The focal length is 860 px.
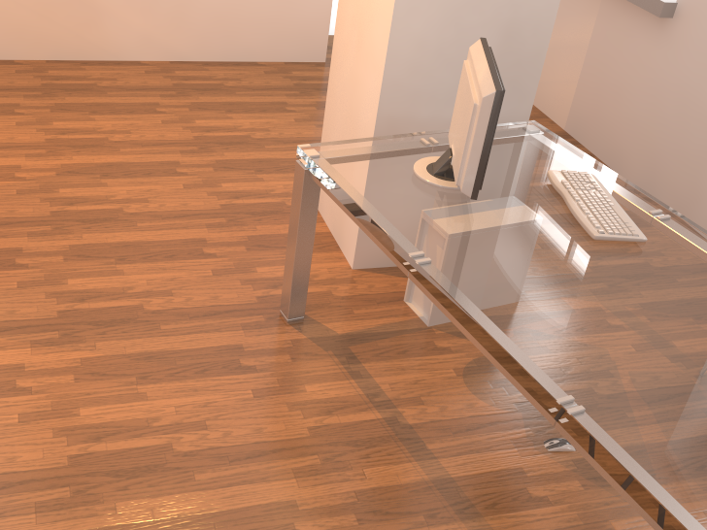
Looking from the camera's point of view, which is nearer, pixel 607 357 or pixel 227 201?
pixel 607 357

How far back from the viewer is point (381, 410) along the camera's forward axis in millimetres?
3094

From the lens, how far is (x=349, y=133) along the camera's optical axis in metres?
3.81

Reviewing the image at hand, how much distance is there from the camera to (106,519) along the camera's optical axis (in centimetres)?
251

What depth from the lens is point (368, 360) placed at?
10.9 ft

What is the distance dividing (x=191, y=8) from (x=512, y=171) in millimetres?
3277

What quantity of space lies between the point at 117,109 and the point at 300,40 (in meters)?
1.57

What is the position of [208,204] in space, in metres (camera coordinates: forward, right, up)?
(4.20, -0.71, 0.30)

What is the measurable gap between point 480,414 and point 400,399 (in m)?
0.29

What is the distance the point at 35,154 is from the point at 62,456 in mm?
2205

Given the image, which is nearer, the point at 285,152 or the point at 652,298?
the point at 652,298

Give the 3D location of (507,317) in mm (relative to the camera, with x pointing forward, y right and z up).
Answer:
(2352, 416, -144)

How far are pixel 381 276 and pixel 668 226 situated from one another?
4.30ft

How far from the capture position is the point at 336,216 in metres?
4.04

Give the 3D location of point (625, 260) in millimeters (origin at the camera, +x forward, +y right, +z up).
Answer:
(2711, 841, 13)

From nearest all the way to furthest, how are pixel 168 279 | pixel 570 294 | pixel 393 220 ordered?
pixel 570 294, pixel 393 220, pixel 168 279

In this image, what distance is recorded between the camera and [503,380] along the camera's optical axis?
334 cm

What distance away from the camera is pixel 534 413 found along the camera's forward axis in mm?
3198

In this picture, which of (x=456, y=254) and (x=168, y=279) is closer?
(x=456, y=254)

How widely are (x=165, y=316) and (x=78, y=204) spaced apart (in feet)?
3.26

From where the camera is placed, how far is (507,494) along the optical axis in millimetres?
2828

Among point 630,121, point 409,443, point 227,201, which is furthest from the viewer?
point 630,121

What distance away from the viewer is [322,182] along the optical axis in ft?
9.80
